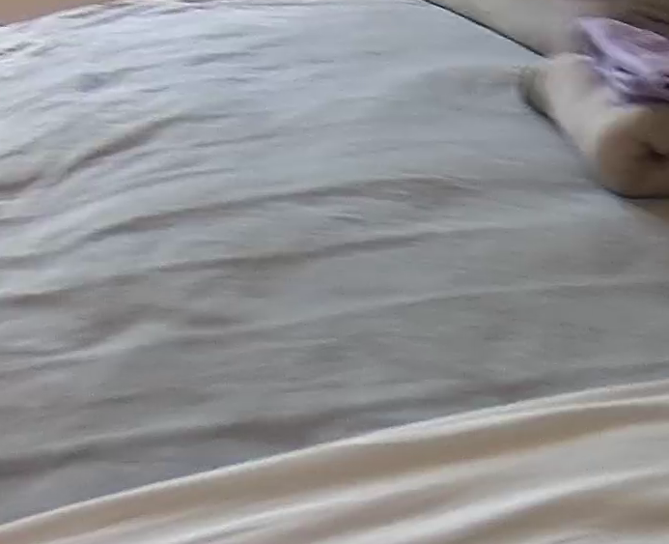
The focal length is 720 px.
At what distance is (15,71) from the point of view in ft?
2.696

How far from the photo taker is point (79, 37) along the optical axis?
957 mm

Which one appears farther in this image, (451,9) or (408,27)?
(451,9)

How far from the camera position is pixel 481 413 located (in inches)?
9.12

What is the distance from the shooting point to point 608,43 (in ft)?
1.396

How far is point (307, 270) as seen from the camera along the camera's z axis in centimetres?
32.5

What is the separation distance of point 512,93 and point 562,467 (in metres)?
0.422

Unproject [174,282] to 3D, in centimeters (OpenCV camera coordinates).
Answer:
(-7.2, 0.3, 32.2)

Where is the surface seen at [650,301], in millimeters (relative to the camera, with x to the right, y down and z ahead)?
(138, 9, 298)

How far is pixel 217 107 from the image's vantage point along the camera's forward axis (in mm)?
562

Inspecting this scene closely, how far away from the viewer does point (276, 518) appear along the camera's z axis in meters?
0.198

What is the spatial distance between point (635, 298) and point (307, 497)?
0.588ft

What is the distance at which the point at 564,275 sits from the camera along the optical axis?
12.45 inches

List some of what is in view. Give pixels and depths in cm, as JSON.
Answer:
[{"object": "grey bed", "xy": [183, 267], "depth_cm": 33.3}, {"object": "white garment", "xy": [549, 497], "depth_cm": 19.7}]

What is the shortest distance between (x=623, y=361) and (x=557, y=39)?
51.5cm

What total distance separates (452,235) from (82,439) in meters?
0.200

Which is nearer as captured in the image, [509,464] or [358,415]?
[509,464]

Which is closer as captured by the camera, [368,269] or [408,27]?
[368,269]
